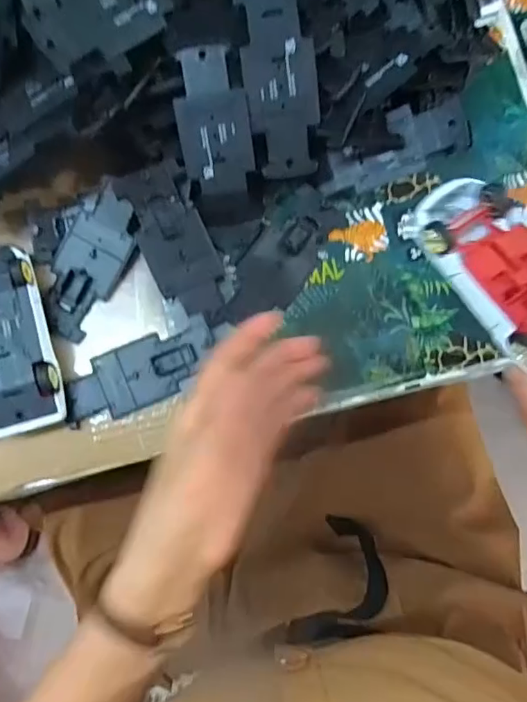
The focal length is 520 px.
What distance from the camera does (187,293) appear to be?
0.39 meters

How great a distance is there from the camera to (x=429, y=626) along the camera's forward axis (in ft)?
1.34

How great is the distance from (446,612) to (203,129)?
0.42 metres

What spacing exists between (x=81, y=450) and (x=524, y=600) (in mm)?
426

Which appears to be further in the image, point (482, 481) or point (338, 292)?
point (482, 481)

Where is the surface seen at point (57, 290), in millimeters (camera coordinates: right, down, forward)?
(-154, -45, 385)

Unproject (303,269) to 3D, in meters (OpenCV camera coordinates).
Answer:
(0.031, -0.063, 0.397)

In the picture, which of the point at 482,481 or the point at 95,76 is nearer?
the point at 95,76

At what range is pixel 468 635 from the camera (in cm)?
42.4

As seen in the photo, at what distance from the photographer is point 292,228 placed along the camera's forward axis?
39.3 centimetres

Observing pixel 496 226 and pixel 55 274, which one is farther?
pixel 55 274

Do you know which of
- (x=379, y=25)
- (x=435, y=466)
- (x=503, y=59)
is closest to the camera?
(x=379, y=25)

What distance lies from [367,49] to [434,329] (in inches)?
8.39

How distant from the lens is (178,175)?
368 millimetres

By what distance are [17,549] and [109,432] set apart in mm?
798

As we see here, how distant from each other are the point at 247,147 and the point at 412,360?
0.654 feet

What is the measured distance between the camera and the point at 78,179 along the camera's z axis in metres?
0.40

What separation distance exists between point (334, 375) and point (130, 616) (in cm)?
20.9

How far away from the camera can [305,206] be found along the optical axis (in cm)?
39.5

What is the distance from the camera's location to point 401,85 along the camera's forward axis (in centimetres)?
35.9

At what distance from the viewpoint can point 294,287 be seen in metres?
0.40

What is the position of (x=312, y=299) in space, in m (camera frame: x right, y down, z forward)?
(0.038, -0.040, 0.397)

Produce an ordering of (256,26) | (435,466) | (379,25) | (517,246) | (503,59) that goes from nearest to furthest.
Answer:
(517,246), (256,26), (379,25), (503,59), (435,466)
